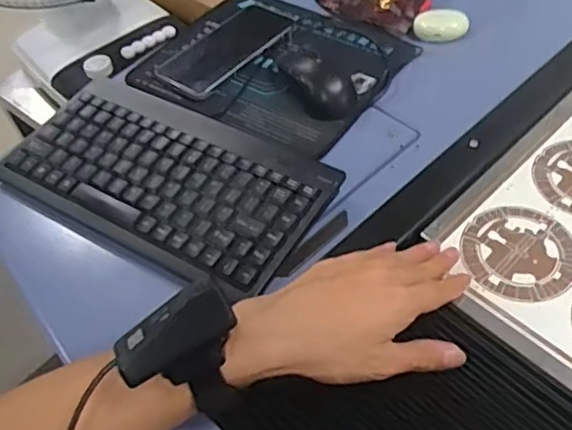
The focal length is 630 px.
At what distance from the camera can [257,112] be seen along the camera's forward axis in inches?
25.06

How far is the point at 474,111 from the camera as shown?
0.602 m

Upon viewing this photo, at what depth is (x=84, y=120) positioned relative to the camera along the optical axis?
0.619 meters

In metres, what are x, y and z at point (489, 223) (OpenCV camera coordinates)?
(0.170, 0.007, 0.517)

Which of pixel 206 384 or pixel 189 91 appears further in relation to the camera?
pixel 189 91

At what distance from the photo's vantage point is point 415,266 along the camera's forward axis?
47.8cm

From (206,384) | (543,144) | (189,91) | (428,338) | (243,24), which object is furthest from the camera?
(243,24)

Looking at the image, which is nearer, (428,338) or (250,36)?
(428,338)

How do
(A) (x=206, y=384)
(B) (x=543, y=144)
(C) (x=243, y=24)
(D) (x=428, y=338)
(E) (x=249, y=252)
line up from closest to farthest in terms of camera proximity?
(A) (x=206, y=384)
(D) (x=428, y=338)
(E) (x=249, y=252)
(B) (x=543, y=144)
(C) (x=243, y=24)

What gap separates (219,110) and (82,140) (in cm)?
13.5

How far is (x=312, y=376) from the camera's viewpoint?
40.5 cm

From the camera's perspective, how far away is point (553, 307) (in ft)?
1.519

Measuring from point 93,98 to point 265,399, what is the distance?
0.361m

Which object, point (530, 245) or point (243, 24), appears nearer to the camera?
point (530, 245)

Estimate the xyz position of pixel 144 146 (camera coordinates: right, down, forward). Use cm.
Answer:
(-12.8, -6.3, 58.3)

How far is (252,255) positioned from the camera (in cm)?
49.5

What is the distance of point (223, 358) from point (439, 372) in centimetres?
14.9

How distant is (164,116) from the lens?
614mm

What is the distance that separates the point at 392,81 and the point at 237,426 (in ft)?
1.237

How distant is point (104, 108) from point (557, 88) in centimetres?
44.9

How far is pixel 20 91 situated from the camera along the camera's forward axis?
1.169 metres

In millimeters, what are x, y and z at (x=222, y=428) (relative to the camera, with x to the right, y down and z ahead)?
(-40, 135, 416)

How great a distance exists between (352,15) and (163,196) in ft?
1.145
